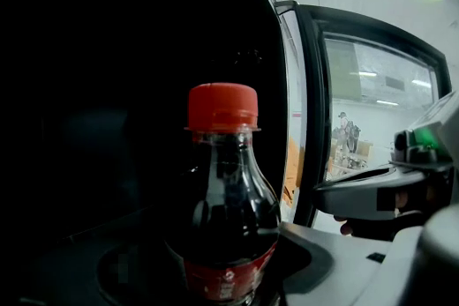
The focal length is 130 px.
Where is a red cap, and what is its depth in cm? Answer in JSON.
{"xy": [222, 107], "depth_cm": 7.8}
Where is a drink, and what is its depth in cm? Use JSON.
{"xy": [225, 215], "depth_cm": 7.9}
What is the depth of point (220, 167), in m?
0.086
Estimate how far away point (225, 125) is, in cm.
8.0
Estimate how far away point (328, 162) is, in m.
0.169
